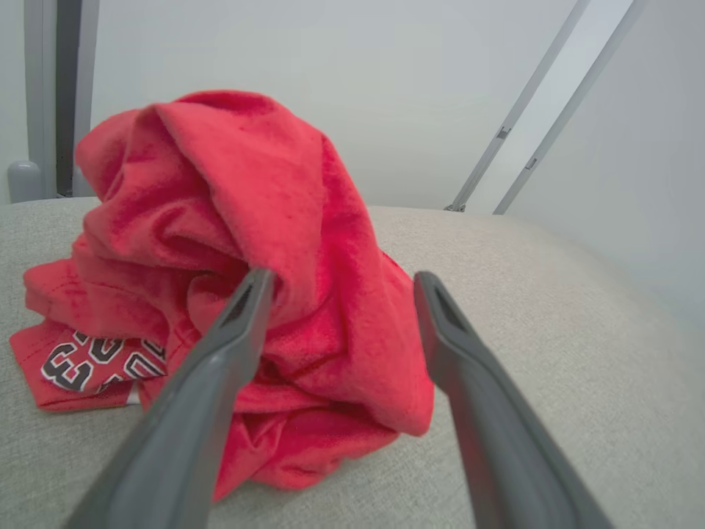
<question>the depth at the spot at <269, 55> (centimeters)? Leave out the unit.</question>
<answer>58.0</answer>
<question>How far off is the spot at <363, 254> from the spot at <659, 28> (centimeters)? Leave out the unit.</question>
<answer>109.4</answer>
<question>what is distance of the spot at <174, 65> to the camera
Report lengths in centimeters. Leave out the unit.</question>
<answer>51.2</answer>
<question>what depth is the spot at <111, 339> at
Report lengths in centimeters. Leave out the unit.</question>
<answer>16.8</answer>
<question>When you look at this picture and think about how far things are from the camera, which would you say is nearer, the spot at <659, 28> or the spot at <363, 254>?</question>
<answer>spot at <363, 254></answer>
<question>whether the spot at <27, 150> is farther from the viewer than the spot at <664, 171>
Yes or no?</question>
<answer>No</answer>
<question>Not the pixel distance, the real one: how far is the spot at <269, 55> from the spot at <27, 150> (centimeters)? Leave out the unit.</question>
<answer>38.0</answer>
